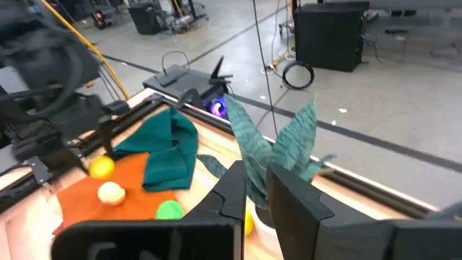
With respect to the gripper tips, the lateral displacement of the yellow fruit at [102, 168] is 23.6 cm left.
Only counting the approach direction, the yellow fruit at [102, 168] is forward of the fingertip plane by 26.9 cm.
